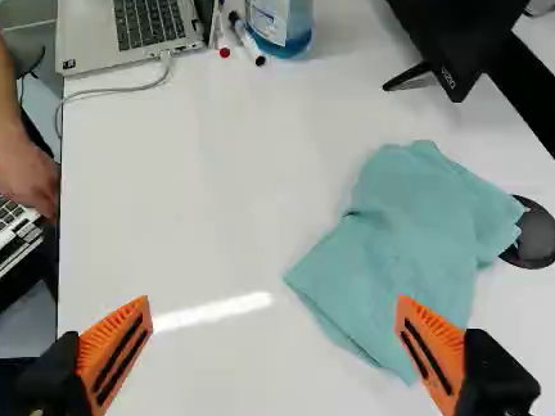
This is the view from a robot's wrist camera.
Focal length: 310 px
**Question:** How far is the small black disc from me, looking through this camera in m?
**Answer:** ~0.344 m

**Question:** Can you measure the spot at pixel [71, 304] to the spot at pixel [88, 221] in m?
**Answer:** ~0.098 m

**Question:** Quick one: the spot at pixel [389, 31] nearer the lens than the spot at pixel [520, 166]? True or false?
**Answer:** false

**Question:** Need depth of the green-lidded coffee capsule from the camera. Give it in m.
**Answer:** I can't spot any green-lidded coffee capsule.

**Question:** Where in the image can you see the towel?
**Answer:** [410, 261]

